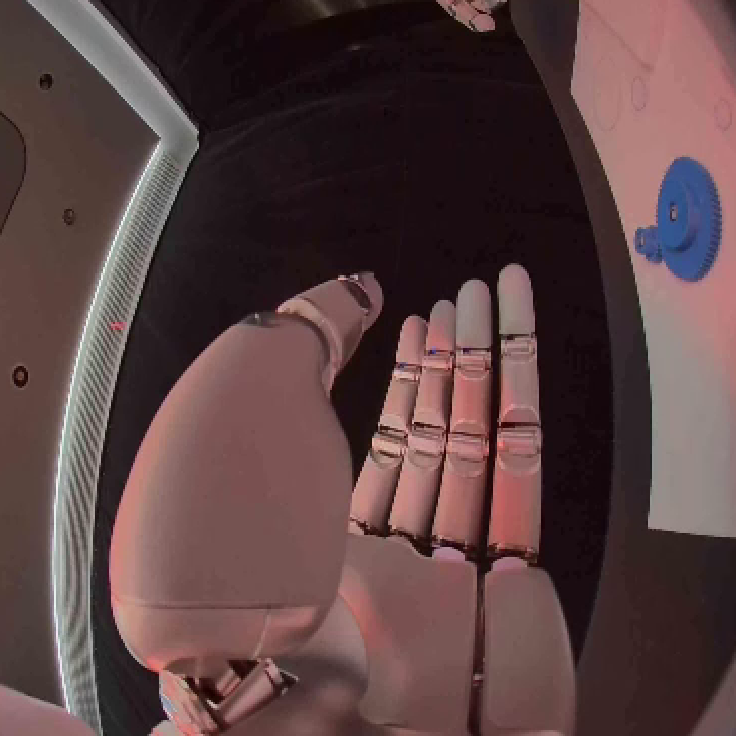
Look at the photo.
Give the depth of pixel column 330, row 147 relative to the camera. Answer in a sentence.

I'd say 79.8 cm.

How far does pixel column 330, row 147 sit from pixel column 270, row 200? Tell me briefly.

About 25.0 cm, straight-line.

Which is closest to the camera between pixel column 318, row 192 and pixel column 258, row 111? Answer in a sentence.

It's pixel column 318, row 192.

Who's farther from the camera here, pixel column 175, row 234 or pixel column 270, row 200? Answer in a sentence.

It's pixel column 175, row 234.

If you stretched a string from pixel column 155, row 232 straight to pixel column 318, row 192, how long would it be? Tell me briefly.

roughly 100.6 cm

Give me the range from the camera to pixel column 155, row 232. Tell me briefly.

Around 108.1 cm.

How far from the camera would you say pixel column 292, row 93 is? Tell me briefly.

Somewhere near 95.0 cm.

